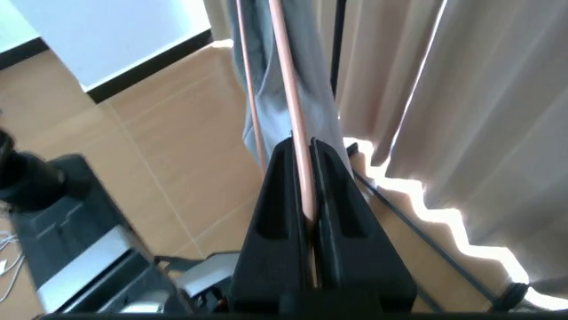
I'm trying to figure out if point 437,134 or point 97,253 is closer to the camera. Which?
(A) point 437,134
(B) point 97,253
(B)
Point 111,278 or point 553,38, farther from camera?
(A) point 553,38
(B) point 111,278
(A)
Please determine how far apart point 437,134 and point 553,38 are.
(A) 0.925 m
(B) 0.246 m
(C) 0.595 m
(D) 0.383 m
(D)
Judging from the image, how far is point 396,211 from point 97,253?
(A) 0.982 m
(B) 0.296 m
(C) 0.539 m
(A)
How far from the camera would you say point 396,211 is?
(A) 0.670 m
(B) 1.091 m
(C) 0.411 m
(B)
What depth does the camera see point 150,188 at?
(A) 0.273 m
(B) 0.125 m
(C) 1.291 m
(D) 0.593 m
(C)
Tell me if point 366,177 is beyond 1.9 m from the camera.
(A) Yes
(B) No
(B)
